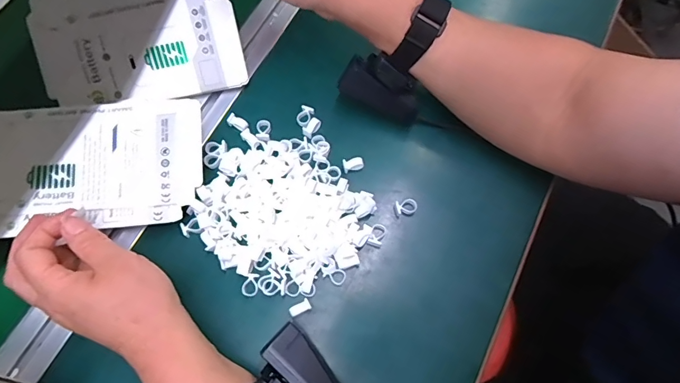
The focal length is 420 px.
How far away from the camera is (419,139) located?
1.266ft

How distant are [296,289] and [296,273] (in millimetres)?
15

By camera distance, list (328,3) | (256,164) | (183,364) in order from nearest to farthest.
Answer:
(183,364) → (328,3) → (256,164)

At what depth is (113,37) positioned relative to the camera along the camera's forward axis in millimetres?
375

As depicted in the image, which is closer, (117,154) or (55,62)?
(117,154)

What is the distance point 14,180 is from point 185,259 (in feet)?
0.484

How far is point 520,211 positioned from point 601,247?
13.1cm

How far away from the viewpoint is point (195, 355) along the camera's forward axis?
0.275 meters

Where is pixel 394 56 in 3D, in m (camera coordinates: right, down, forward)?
(0.045, -0.111, 0.347)

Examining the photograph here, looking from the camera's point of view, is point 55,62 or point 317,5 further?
point 55,62

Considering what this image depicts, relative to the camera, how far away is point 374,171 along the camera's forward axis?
37.7 cm

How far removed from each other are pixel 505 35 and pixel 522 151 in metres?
0.095

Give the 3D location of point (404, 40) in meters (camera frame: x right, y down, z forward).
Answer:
(0.051, -0.120, 0.333)

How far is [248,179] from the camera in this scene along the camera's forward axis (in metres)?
0.357

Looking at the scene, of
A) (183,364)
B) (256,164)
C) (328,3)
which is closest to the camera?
(183,364)

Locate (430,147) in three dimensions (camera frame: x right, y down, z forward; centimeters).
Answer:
(8.3, -4.0, 38.5)

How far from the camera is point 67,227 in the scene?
298mm

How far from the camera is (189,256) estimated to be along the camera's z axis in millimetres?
349

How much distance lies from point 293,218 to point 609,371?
24.1 centimetres

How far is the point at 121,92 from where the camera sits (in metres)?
0.386

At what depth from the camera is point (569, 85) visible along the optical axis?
12.30 inches

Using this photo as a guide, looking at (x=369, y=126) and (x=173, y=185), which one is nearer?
(x=173, y=185)

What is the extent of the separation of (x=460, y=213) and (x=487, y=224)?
0.081ft
